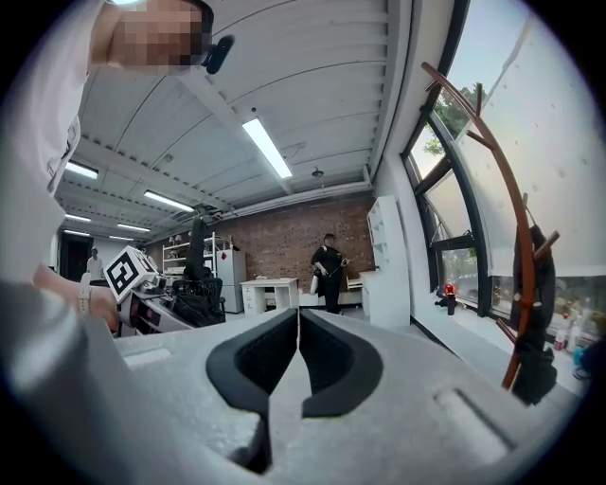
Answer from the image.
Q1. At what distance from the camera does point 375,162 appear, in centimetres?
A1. 229.0

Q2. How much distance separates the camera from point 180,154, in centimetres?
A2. 172.0

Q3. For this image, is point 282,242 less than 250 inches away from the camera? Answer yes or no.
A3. yes

